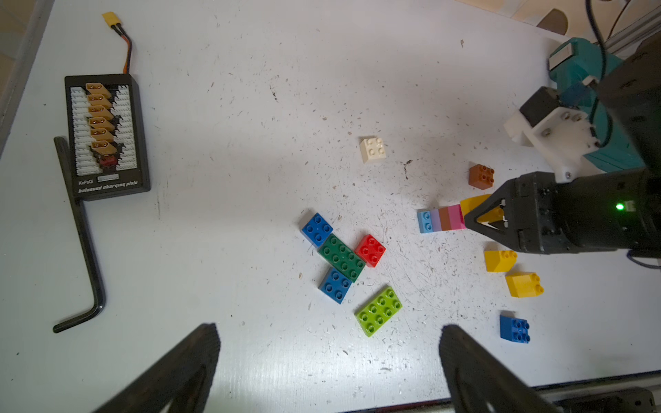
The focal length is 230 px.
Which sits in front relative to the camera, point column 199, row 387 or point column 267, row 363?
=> point column 199, row 387
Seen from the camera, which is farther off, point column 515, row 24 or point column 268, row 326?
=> point column 515, row 24
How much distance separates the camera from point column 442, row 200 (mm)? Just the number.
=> 385
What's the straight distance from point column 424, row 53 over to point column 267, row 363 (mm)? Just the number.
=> 552
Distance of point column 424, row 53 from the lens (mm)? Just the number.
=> 447
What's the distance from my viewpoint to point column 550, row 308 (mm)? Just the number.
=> 388
